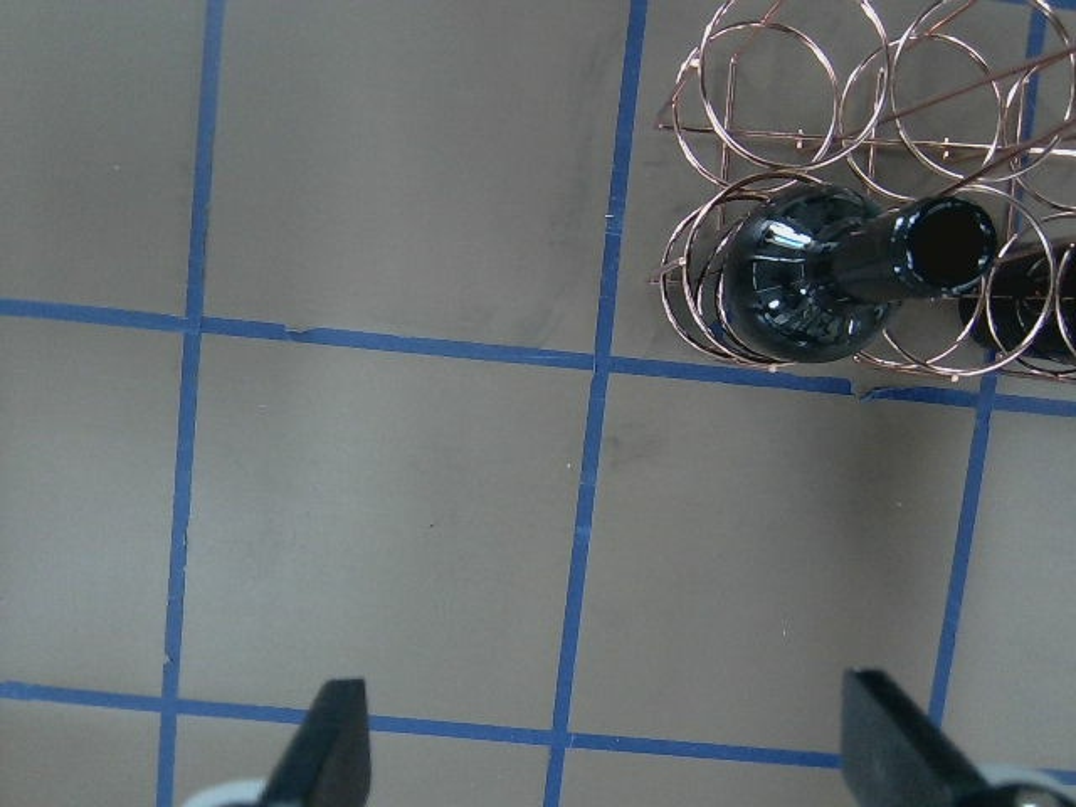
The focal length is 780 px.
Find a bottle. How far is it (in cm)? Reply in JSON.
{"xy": [819, 268], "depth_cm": 27.7}
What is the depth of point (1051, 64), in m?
0.455
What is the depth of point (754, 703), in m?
0.492
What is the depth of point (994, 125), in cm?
45.9
